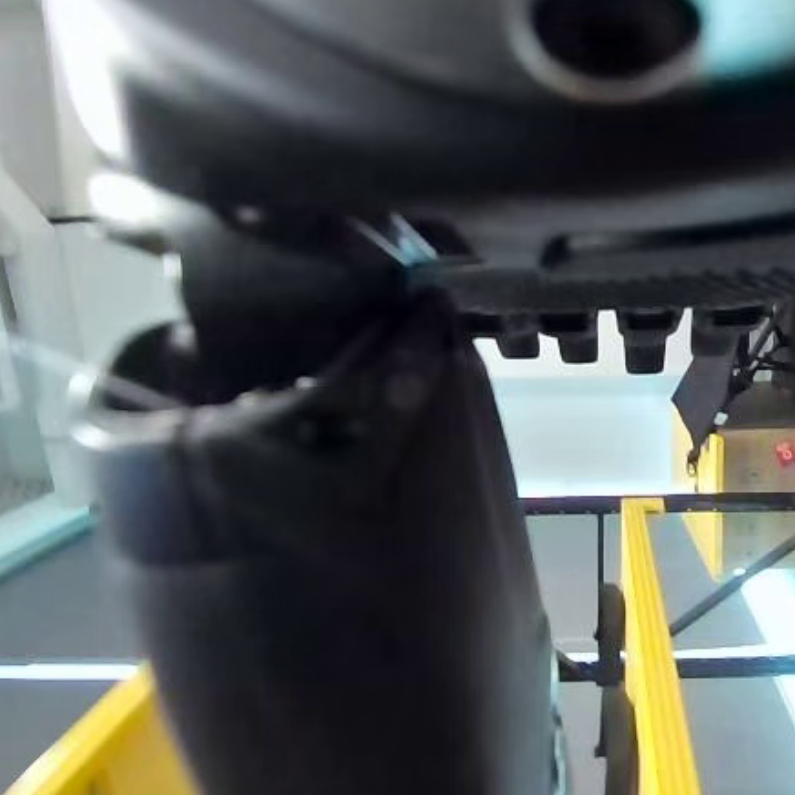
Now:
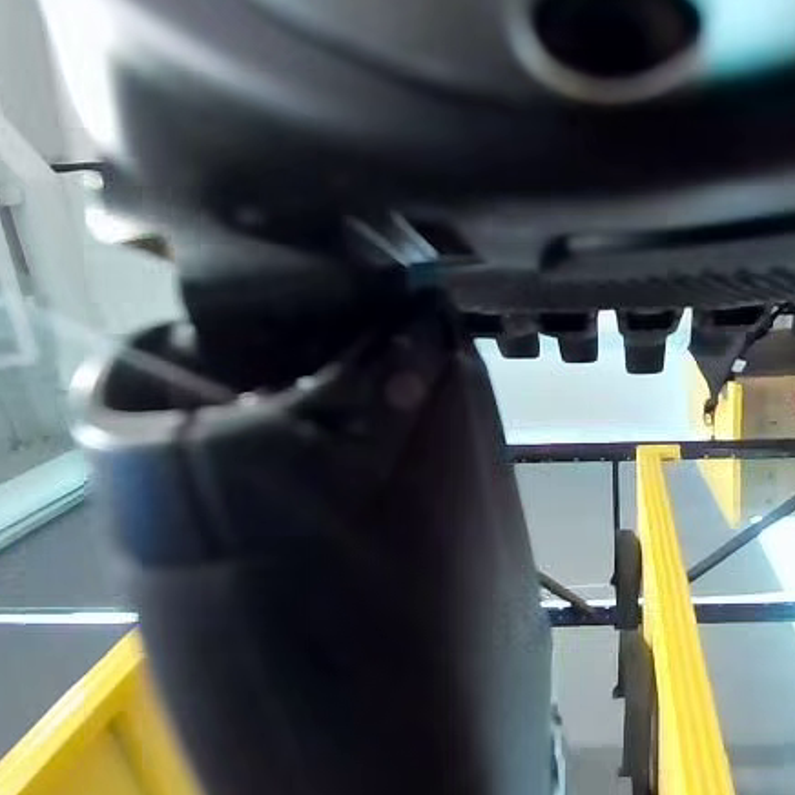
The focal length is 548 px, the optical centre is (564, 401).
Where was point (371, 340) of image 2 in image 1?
on the gripper
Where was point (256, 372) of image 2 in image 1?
on the gripper
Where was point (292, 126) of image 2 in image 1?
on the gripper
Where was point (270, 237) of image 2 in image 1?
on the gripper
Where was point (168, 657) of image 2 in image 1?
on the gripper
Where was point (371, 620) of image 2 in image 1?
on the gripper
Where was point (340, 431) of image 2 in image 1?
on the gripper
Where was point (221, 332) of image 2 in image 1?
on the gripper
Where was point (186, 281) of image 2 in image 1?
on the gripper
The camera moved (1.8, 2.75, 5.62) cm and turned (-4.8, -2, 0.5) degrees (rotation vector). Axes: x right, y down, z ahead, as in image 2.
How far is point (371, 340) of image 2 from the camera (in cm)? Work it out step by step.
Match in image 1: it moves with the camera, so can't triangulate
Estimated depth ~ 5.7 cm
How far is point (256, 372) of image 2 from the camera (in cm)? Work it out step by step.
Match in image 1: it moves with the camera, so can't triangulate
Estimated depth ~ 5.9 cm
